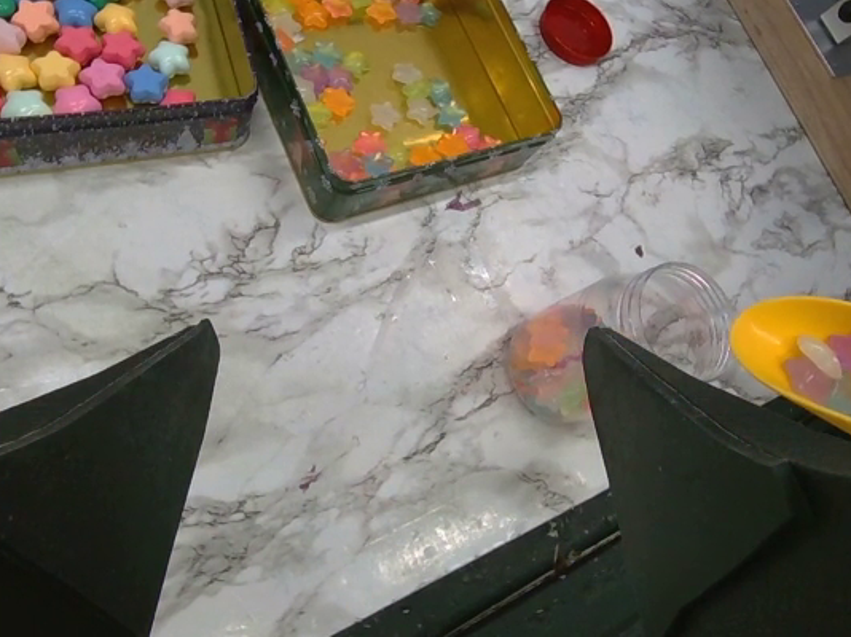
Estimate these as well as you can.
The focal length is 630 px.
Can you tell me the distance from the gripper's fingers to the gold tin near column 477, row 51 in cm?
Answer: 36.4
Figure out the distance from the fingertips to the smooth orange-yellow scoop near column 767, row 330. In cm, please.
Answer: 19.5
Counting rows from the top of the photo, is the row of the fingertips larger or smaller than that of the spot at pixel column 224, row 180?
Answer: larger
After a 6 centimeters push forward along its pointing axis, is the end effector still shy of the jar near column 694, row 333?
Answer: yes
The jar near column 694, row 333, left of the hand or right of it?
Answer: right
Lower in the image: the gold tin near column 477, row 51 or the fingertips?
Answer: the fingertips
